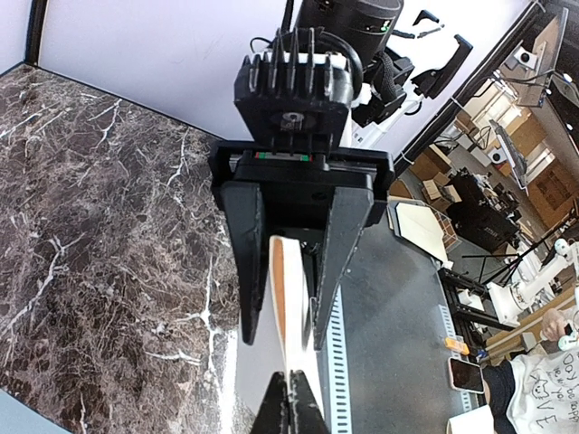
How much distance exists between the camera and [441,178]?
342.8 cm

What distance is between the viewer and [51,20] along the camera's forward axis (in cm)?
50.0

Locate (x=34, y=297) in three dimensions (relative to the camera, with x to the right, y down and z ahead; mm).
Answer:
(-300, 95, 286)

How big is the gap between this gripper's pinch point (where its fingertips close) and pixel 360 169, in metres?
0.114

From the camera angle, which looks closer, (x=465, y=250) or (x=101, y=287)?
(x=101, y=287)

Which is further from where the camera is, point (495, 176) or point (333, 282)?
point (495, 176)

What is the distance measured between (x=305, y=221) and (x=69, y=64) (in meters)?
0.779

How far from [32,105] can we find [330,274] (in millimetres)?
648

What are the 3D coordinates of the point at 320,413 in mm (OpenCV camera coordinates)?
(10, 48, 66)

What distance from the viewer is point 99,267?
0.360 m

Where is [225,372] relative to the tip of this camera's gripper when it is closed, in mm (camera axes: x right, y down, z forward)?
(-75, 145, 270)

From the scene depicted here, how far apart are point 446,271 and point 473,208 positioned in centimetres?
280.4

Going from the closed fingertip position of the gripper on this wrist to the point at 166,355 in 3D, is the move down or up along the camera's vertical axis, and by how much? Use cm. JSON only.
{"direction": "down", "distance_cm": 11.4}

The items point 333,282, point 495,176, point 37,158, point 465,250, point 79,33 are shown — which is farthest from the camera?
point 495,176

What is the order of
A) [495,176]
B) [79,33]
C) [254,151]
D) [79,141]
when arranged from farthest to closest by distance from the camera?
[495,176] → [79,33] → [79,141] → [254,151]

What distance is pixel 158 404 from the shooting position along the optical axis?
0.964 feet

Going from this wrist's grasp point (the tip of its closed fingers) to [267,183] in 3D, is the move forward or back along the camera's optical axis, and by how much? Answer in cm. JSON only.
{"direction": "forward", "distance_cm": 6.5}

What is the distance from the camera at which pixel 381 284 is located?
0.630 meters

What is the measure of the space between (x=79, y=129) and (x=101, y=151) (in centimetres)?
7.5

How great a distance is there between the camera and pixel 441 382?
0.530 m

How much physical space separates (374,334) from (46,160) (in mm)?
651

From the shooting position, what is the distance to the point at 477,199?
3.019 meters

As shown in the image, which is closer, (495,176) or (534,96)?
(534,96)

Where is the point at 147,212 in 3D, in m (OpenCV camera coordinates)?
(-0.210, -0.009, 0.456)

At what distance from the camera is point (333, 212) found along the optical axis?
0.488 ft

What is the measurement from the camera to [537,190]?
3.638 m

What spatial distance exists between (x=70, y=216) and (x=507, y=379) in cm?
110.9
